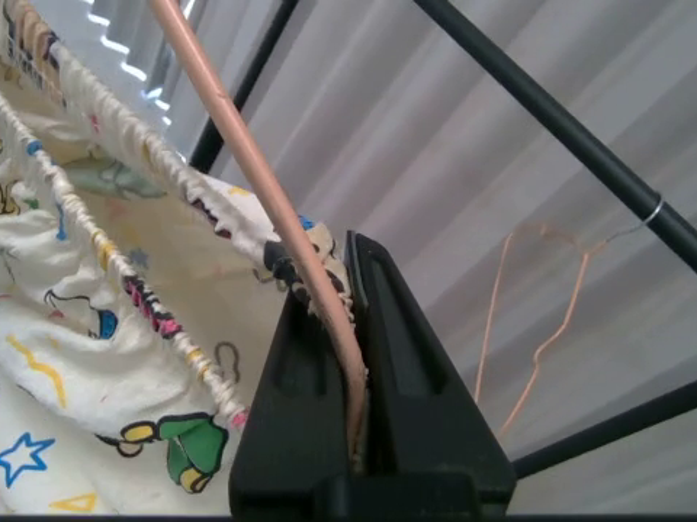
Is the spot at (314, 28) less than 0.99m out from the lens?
No.
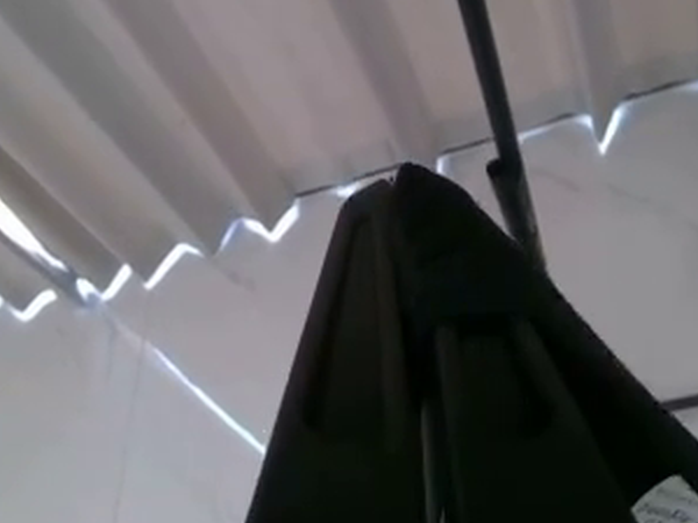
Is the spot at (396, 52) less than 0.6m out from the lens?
No.
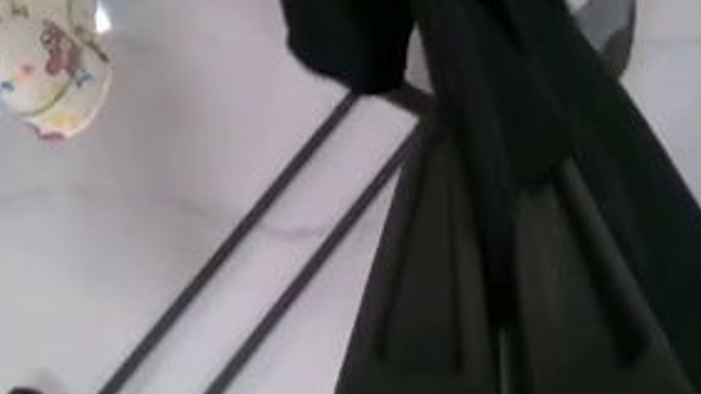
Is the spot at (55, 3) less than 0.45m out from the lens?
No.
